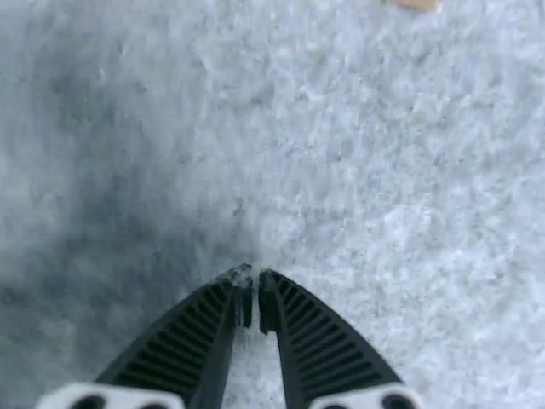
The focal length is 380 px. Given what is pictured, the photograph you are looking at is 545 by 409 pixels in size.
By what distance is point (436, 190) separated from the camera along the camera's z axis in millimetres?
136

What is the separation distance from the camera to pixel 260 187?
0.138m

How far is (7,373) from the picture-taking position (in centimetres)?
13.1

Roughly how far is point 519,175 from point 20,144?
181mm

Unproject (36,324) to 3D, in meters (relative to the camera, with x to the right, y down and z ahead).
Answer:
(-0.086, 0.041, 0.134)

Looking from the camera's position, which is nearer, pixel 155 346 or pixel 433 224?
pixel 155 346

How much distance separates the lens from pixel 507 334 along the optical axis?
130 mm

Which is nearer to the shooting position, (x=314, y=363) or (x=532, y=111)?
(x=314, y=363)

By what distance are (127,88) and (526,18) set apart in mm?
152

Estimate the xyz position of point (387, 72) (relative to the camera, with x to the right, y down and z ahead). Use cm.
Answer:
(3.9, -4.9, 14.3)

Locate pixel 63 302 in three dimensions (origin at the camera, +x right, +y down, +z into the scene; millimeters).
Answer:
(-76, 34, 134)

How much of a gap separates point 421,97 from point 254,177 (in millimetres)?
68

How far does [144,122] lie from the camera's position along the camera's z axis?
143mm

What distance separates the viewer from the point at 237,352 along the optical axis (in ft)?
0.430

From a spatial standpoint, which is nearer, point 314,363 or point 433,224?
point 314,363

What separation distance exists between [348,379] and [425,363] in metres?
0.061

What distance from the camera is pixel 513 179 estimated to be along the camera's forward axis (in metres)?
0.136

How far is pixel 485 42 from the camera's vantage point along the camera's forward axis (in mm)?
143

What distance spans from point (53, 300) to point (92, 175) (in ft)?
0.149

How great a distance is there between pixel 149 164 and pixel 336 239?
0.239ft

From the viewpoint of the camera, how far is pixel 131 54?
0.146 metres
